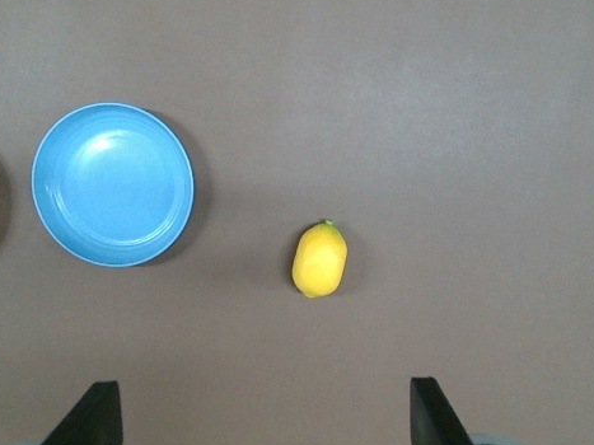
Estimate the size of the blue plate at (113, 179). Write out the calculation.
Physical size ≈ 20.1 cm
Endpoints: (113, 103), (113, 266)
Size in pixels = 266 - 103 = 163 px
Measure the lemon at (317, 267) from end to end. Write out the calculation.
Physical size ≈ 9.1 cm
Endpoints: (312, 296), (327, 220)
Size in pixels = sqrt((327 - 312)^2 + (296 - 220)^2) = 77 px
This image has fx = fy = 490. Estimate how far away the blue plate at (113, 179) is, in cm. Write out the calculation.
Distance from the camera = focal length * physical size / size in pixels = 490 * 20.1 / 163 = 60.4 cm
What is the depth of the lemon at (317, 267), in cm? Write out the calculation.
Distance from the camera = focal length * physical size / size in pixels = 490 * 9.1 / 77 = 57.9 cm
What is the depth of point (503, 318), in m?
0.618
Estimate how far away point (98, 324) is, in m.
0.649
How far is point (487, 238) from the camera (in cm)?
60.6
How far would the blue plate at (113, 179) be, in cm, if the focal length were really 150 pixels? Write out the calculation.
Distance from the camera = focal length * physical size / size in pixels = 150 * 20.1 / 163 = 18.5 cm
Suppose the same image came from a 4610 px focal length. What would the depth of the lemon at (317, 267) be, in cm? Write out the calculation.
Distance from the camera = focal length * physical size / size in pixels = 4610 * 9.1 / 77 = 544.8 cm
